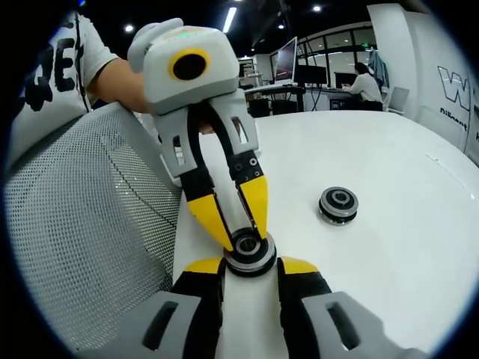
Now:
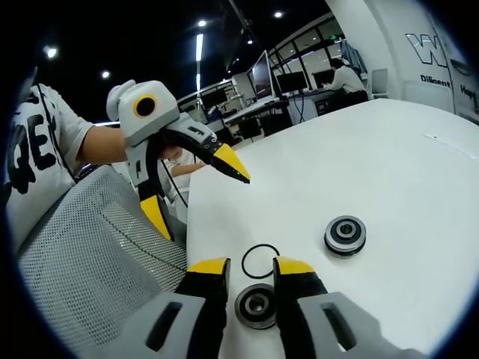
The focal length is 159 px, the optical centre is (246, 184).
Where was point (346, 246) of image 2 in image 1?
[338, 210]
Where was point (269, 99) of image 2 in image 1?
[287, 82]
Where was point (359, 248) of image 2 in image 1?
[350, 217]
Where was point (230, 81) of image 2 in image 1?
[251, 59]
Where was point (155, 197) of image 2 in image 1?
moved
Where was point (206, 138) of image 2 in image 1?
moved
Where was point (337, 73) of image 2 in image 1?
[359, 78]
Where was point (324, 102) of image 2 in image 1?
[339, 101]
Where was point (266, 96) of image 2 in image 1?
[286, 79]
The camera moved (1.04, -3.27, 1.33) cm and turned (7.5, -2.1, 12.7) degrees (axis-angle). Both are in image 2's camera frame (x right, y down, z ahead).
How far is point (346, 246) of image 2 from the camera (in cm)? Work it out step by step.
In image 1: (338, 210)
Lens distortion: too large to triangulate
Depth by eye ≈ 11.0 cm
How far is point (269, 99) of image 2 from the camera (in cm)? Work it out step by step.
In image 1: (287, 82)
Lens distortion: too large to triangulate
Depth by eye ≈ 65.0 cm
